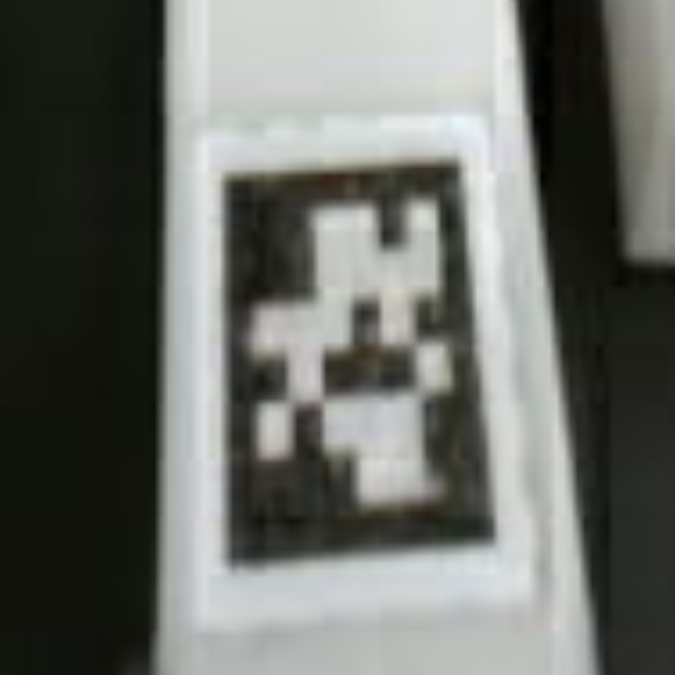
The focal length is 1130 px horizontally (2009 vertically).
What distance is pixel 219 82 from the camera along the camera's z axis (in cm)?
8.4

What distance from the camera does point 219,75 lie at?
8.4cm

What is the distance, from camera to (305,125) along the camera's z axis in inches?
3.26

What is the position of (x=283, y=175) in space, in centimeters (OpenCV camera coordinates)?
(-0.4, -0.7, 8.1)

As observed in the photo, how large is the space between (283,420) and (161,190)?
0.061 meters

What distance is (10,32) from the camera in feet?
0.462

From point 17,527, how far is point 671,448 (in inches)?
2.77

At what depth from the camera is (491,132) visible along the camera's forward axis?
93 millimetres

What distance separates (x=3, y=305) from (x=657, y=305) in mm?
74

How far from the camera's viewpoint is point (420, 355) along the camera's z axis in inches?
3.34

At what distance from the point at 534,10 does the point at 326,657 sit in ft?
0.274

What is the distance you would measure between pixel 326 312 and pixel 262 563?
0.013 metres

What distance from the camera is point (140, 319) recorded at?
12.9 cm

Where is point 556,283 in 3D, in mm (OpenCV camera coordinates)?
(25, -4, 131)

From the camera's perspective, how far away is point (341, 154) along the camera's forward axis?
83mm

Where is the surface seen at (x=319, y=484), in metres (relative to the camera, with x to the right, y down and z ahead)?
(-0.001, 0.005, 0.076)

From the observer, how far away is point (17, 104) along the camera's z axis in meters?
0.138

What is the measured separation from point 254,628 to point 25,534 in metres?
0.056
